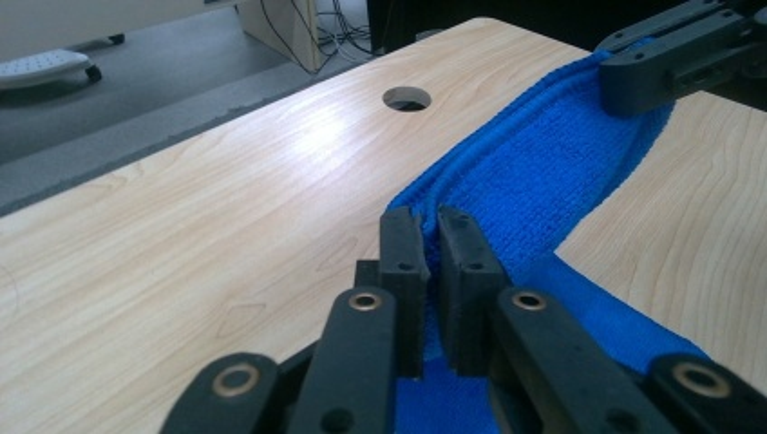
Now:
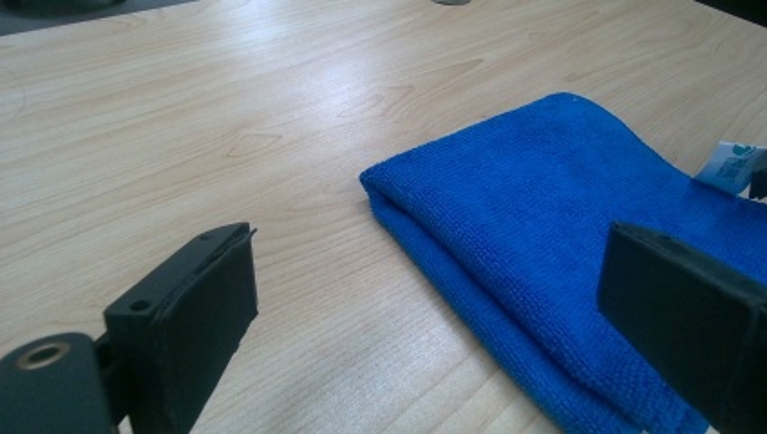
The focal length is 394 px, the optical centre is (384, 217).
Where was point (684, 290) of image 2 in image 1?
on the gripper
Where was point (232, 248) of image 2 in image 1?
on the gripper
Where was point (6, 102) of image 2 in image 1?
[0, 305]
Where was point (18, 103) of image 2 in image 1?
[12, 305]
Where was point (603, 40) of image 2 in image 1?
hidden
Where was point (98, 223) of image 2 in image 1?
out of view
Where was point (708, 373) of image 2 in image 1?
on the gripper
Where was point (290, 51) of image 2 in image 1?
[265, 195]
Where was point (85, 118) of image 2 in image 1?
[78, 312]
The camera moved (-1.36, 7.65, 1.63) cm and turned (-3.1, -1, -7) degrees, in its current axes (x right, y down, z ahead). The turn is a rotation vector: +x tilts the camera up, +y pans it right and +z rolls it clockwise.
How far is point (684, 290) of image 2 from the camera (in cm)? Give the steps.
Same point in image 1: it moves with the camera, so can't triangulate
Estimated depth ~ 7.2 cm
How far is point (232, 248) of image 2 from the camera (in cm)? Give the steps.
Same point in image 1: it moves with the camera, so can't triangulate
Estimated depth ~ 8.0 cm
